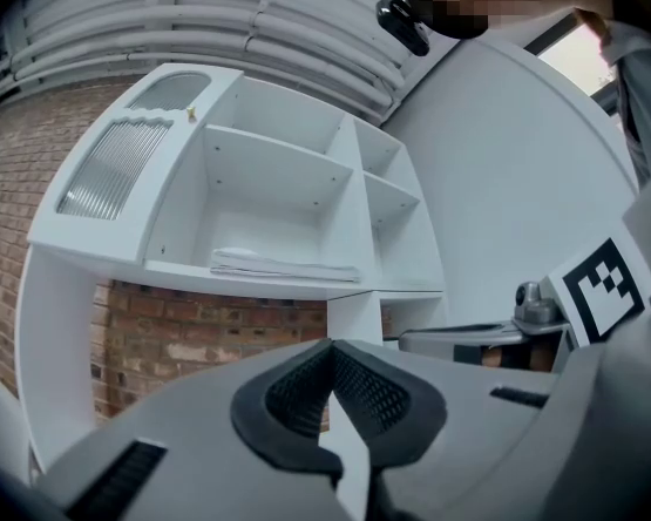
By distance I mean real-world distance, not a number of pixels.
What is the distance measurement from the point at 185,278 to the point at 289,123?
65.4cm

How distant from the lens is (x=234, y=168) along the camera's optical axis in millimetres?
422

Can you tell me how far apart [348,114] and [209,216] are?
62.5 centimetres

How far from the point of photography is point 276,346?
1.743ft

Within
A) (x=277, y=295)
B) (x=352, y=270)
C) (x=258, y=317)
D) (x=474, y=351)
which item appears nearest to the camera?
(x=474, y=351)

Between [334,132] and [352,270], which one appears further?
[334,132]

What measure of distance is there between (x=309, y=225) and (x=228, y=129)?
39.2cm

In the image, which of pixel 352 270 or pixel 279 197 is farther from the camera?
pixel 279 197

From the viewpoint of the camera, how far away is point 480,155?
0.62 metres

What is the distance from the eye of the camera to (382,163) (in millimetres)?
762

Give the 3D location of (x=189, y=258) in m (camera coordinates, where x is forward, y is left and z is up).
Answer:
(0.415, 0.370, 0.003)

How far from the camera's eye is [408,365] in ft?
0.23

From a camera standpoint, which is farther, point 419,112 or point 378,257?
point 419,112

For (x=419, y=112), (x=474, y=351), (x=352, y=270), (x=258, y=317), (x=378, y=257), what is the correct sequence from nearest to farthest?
(x=474, y=351) < (x=352, y=270) < (x=258, y=317) < (x=378, y=257) < (x=419, y=112)

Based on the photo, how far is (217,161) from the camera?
39.2 cm

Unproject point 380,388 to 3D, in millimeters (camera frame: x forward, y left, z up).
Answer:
(66, -24, -57)

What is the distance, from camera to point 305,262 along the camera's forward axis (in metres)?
0.58

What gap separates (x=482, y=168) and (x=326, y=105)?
779mm

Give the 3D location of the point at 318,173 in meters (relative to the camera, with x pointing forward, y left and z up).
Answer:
(0.461, 0.021, 0.245)

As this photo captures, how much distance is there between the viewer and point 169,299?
16.98 inches

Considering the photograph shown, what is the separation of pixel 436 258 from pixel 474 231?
39.1 cm

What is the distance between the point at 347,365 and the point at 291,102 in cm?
75.7

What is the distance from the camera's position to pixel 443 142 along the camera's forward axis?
2.654 feet
